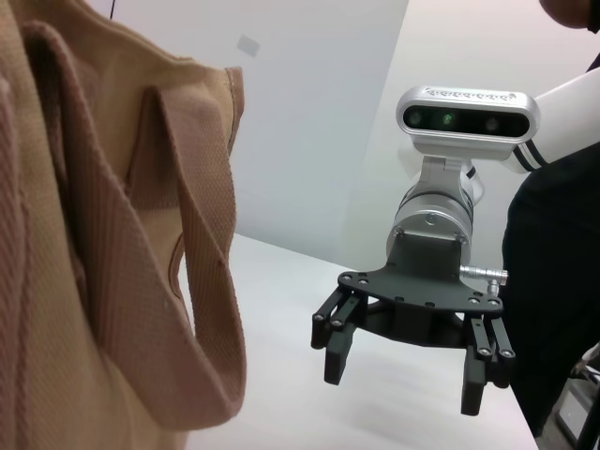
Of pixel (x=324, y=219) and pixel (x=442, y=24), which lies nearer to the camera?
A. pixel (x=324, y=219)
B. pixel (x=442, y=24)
A.
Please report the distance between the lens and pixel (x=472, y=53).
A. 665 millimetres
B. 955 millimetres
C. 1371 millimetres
C.
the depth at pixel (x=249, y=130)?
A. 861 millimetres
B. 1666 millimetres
A.
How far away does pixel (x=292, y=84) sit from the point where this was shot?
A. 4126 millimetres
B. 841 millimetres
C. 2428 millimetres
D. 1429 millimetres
B.
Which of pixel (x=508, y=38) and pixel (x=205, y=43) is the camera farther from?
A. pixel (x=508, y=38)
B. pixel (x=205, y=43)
A.
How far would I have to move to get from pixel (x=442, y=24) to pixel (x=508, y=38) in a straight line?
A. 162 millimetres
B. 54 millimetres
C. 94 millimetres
A.
